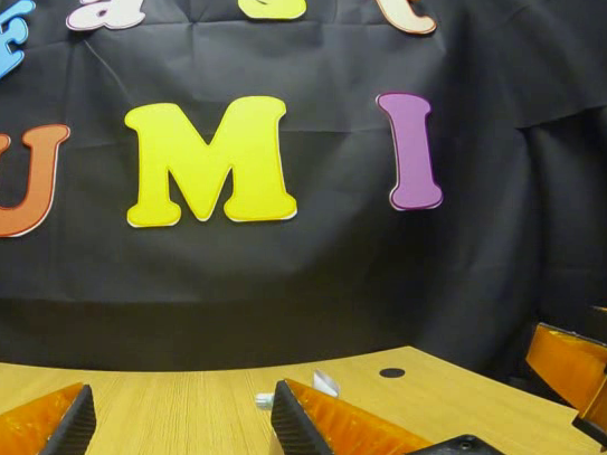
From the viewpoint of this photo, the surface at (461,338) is fifty-eight centimetres away.
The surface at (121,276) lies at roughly forty-four centimetres from the camera.
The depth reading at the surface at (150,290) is forty-five centimetres.
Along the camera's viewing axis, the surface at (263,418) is thirty-four centimetres out.
